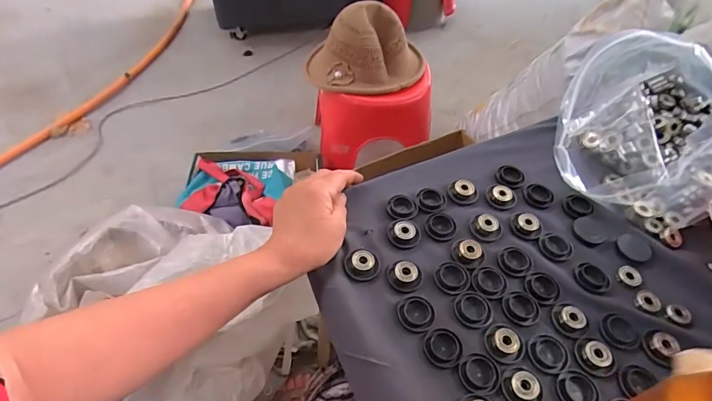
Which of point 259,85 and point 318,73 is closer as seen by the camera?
point 318,73

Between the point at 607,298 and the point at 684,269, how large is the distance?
0.329 feet

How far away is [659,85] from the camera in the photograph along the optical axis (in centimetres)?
55.3

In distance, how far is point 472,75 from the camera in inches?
60.16

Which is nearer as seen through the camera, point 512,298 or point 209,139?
point 512,298

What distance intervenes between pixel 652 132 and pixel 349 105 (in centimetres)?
63.0

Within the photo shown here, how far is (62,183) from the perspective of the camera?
1093 millimetres

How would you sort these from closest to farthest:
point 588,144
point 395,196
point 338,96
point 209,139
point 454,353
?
point 454,353, point 395,196, point 588,144, point 338,96, point 209,139

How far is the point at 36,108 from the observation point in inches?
50.32

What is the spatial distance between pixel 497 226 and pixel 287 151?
718mm

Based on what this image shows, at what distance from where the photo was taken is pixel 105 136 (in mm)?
1158

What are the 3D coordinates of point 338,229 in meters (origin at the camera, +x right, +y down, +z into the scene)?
(-0.017, 0.028, 0.404)

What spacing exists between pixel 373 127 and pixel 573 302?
2.214 ft

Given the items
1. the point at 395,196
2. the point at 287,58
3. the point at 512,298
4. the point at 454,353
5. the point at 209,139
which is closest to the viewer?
the point at 454,353

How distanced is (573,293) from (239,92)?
48.42 inches

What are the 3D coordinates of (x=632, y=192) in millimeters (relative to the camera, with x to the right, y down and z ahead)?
(307, -8, 472)

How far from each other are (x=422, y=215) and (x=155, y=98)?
1118 millimetres

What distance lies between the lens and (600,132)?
537mm

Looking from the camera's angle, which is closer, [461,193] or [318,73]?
[461,193]

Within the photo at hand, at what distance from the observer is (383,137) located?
3.309 ft

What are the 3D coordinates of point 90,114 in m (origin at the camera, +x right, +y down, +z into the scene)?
(-0.767, -0.250, 1.230)

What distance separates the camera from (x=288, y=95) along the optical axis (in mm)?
1417

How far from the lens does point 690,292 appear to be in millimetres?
413
